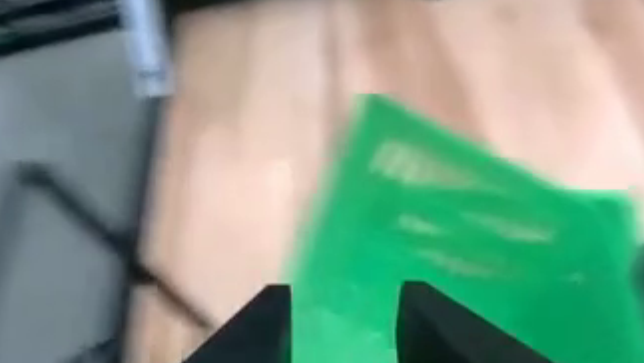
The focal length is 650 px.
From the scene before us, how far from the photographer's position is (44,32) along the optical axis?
1.965 ft

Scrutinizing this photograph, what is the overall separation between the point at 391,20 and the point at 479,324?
0.46 m

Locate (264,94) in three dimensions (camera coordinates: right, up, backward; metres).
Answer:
(-0.045, 0.066, -0.496)

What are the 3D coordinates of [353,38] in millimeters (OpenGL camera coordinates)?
(24, 112, -516)

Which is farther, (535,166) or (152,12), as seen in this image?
(152,12)

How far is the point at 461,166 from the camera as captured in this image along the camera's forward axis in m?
0.28

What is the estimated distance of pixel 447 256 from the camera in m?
0.29

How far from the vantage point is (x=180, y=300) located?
39.2 centimetres

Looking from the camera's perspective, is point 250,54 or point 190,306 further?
point 250,54

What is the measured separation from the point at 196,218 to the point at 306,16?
8.34 inches

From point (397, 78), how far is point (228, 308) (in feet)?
0.69

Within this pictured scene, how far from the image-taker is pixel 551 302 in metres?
0.29

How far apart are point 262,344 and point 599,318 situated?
0.722 ft

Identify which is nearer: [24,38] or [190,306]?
[190,306]

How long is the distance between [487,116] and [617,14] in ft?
0.45

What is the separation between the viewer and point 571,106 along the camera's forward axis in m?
0.44

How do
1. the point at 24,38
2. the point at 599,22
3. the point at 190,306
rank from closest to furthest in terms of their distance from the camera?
the point at 190,306, the point at 599,22, the point at 24,38

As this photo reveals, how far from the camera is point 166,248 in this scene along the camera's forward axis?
419 millimetres

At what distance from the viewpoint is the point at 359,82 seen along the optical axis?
0.48 metres

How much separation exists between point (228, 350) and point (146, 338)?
0.33m

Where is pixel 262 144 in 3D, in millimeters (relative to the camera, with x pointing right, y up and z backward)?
(-43, 26, -461)

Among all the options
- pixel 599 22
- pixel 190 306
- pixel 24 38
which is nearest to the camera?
pixel 190 306

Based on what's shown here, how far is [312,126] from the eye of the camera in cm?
46.3
